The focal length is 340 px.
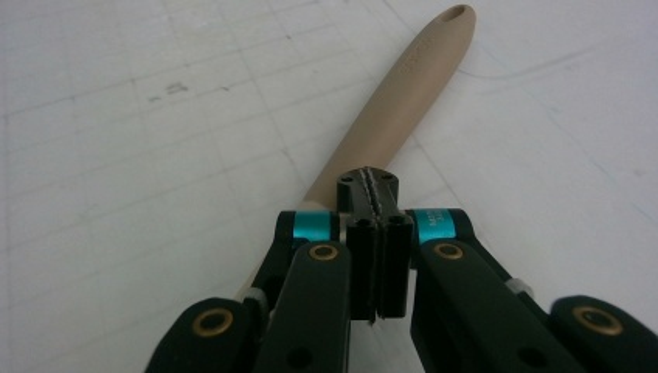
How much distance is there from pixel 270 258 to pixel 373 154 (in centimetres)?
4.7

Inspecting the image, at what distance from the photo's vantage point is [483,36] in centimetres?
16.2

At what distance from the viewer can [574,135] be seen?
0.135 metres

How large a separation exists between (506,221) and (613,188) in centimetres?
4.6

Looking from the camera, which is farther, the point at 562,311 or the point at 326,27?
the point at 326,27

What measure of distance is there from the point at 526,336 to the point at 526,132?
4.35 inches

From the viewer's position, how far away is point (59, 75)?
141mm

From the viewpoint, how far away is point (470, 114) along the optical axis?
0.138 m

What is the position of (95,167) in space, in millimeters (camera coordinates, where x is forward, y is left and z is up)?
(121, 85, 7)

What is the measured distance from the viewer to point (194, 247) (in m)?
0.108

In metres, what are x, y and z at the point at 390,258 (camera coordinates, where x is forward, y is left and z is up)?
(0.074, -0.014, -0.016)

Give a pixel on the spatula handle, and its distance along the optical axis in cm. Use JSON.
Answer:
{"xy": [404, 86], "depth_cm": 11.8}

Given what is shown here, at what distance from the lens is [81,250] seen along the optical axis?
0.107 metres

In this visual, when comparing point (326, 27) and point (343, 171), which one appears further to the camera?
point (326, 27)

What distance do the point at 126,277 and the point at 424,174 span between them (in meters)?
0.105

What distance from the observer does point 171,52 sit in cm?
15.0

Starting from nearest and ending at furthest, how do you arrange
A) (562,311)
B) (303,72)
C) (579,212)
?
(562,311) → (579,212) → (303,72)

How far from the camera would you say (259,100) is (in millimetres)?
138
